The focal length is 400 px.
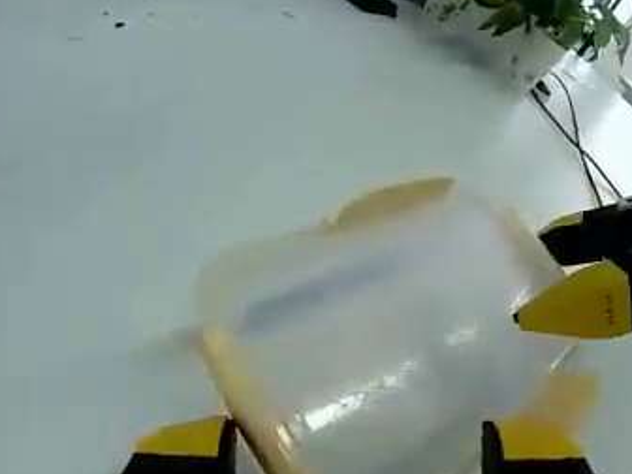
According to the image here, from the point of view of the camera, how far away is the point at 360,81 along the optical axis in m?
0.384

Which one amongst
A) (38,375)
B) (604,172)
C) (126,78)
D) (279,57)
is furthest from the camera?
(604,172)

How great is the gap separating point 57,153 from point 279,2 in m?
0.364

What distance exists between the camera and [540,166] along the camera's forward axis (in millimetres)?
425

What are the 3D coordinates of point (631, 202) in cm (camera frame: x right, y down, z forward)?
(16.7, -1.9, 16.3)

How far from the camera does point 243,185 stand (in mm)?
249

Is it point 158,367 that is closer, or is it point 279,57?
point 158,367

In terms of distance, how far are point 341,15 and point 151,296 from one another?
1.528 feet

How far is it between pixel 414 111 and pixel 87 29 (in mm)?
343

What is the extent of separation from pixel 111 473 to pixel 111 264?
4.06 inches

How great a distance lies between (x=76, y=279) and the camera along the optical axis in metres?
0.175

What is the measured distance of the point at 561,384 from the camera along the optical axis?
9.20 inches

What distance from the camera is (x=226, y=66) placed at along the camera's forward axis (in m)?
0.323

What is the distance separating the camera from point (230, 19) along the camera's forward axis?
38.2cm

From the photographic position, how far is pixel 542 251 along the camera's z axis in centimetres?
19.1

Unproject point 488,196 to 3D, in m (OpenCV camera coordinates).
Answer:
(0.156, -0.037, 0.339)

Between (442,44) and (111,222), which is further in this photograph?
(442,44)
